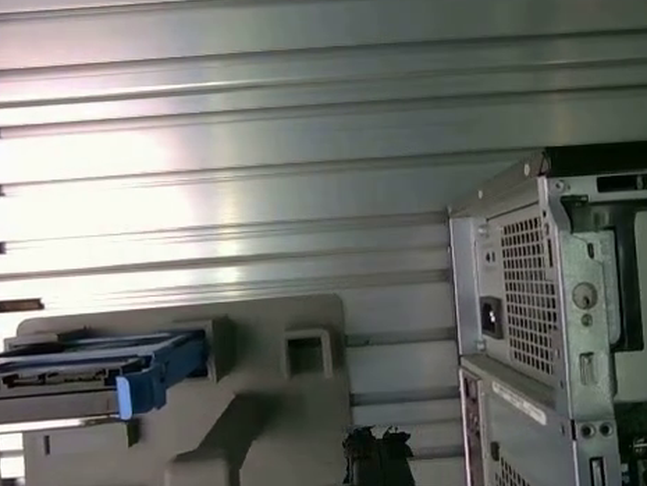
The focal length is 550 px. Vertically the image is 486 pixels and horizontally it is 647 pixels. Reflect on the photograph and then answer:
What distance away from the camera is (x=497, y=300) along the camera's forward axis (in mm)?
317

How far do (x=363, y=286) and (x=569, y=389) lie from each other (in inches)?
7.33

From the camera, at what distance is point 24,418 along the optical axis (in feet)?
0.71

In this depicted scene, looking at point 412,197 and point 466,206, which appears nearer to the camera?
point 466,206

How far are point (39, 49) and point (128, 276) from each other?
0.17m

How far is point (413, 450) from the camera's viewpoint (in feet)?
1.20

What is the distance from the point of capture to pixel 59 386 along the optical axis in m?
0.22

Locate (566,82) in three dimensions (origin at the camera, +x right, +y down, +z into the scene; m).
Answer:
(0.169, -0.111, 0.379)

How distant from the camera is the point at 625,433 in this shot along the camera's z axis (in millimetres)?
349

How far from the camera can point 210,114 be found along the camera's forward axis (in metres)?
0.38

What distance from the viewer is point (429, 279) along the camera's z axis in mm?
373

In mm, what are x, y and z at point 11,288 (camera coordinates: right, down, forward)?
(-212, 31, 374)

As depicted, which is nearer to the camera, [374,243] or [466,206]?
[466,206]

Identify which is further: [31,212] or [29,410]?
[31,212]

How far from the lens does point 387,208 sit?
375mm

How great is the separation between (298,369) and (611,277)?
20.6 cm

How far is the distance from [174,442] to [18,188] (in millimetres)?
202

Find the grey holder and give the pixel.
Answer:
(252, 429)
